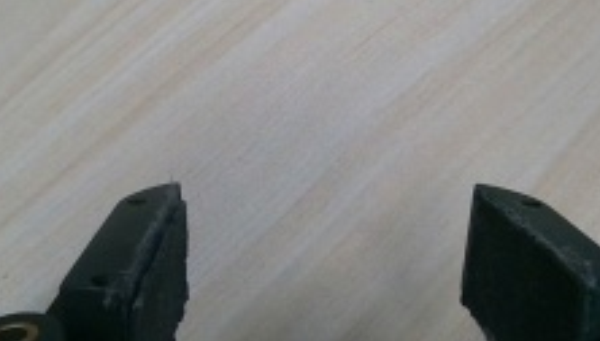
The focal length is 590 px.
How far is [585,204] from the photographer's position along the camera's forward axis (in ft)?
0.480

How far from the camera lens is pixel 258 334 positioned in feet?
0.427

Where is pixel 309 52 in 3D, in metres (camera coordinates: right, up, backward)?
(0.002, 0.032, -0.163)

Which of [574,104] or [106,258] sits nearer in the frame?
[106,258]

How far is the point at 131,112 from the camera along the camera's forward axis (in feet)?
0.502

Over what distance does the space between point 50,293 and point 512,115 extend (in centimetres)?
12.3

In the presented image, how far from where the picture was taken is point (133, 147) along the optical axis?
14.8 centimetres

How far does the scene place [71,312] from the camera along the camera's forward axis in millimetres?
70

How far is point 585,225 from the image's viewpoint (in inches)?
5.67

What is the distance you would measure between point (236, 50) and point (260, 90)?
0.015 meters

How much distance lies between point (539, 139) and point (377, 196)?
4.6cm

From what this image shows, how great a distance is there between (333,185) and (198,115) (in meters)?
0.040

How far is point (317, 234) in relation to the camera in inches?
5.54

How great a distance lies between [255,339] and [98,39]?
93 mm

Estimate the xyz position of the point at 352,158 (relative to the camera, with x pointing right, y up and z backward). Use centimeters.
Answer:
(1.3, 0.3, -15.0)

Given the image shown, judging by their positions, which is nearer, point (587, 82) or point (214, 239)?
point (214, 239)

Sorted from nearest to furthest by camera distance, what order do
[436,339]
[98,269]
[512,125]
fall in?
[98,269] < [436,339] < [512,125]

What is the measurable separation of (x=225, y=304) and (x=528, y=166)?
0.271 feet

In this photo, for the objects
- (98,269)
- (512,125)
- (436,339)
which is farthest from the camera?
(512,125)

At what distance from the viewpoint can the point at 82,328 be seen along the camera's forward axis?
0.230 feet

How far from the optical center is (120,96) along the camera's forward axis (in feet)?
0.508

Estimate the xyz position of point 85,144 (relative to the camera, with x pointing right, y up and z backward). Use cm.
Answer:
(-5.5, 0.7, -14.8)

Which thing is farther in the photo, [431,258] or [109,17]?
[109,17]
